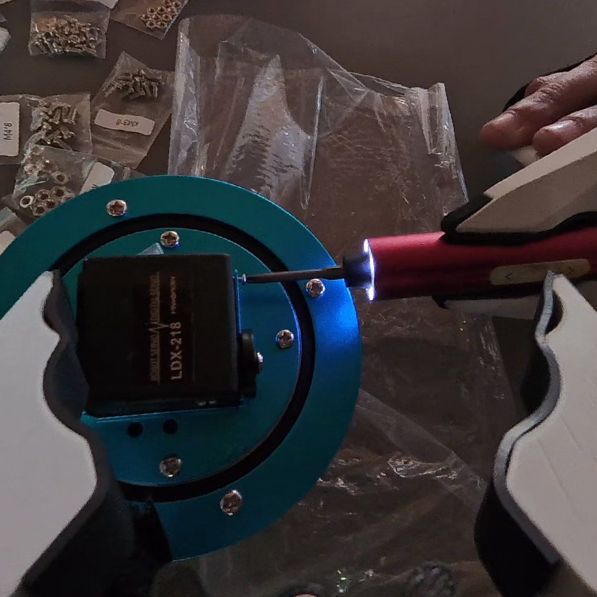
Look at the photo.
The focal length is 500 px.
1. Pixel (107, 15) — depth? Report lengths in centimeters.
Approximately 27.8 centimeters.
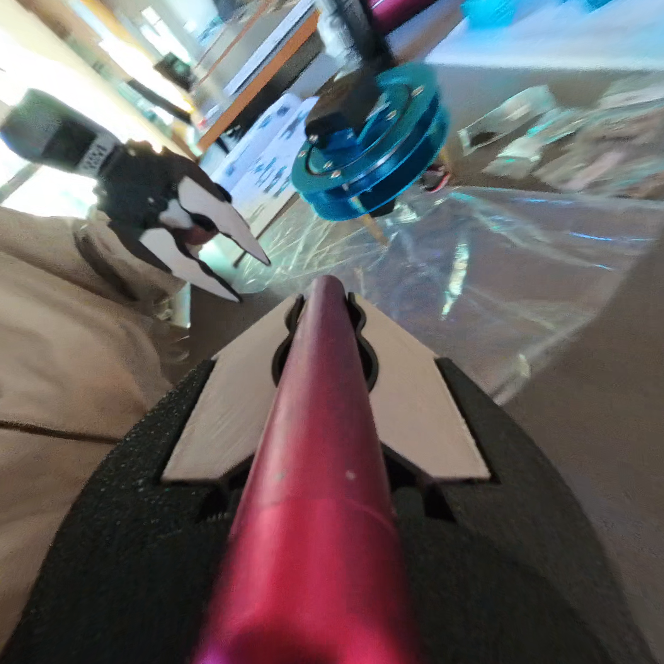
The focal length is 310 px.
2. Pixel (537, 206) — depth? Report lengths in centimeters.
Approximately 19.3 centimeters.
